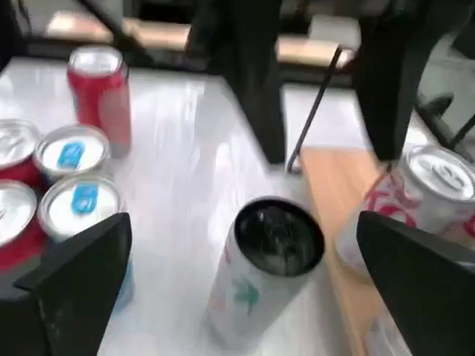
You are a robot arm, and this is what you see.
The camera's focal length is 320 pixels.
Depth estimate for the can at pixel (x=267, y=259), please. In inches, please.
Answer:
6.9 in
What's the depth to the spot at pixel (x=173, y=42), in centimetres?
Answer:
60.2 cm
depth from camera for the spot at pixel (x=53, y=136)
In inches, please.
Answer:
9.3 in
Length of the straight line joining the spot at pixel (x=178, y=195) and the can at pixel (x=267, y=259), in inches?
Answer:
9.2 in
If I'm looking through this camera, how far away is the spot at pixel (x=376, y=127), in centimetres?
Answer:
18.1 cm
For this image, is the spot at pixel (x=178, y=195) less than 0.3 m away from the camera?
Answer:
nope
